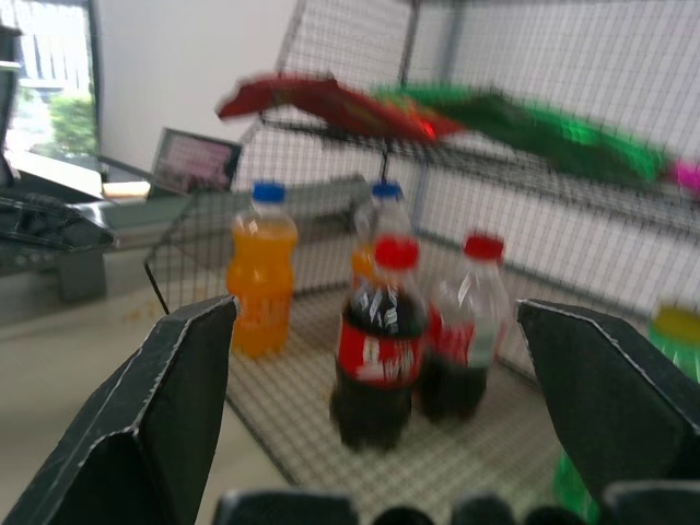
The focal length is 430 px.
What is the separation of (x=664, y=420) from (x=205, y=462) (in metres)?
0.074

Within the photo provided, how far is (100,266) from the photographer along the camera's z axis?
17.25 inches

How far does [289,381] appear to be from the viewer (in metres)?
0.372

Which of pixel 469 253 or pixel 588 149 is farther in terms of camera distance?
pixel 469 253

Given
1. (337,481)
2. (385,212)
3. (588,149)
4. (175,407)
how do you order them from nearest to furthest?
(175,407), (588,149), (337,481), (385,212)

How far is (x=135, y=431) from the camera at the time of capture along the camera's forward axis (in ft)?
0.191

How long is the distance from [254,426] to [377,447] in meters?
0.093

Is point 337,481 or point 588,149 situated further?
point 337,481

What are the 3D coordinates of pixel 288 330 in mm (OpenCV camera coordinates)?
(-57, 70, 442)

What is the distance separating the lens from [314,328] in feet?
1.476

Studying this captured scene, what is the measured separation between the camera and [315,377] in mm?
381

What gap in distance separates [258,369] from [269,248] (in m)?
0.108

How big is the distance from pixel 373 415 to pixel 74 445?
26.0cm

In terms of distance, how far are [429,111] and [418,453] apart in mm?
239

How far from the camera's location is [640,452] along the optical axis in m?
0.066

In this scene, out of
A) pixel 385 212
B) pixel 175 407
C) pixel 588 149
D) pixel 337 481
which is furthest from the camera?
pixel 385 212

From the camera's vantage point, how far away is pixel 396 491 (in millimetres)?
286

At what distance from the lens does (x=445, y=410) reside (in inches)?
13.89

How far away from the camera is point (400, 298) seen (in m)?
0.281

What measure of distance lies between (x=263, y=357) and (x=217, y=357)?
0.321 m

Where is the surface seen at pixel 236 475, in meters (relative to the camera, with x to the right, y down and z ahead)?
(-0.070, 0.139, 0.281)

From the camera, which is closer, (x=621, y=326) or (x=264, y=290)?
(x=621, y=326)

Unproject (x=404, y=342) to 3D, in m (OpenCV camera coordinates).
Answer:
(0.038, 0.052, 0.278)
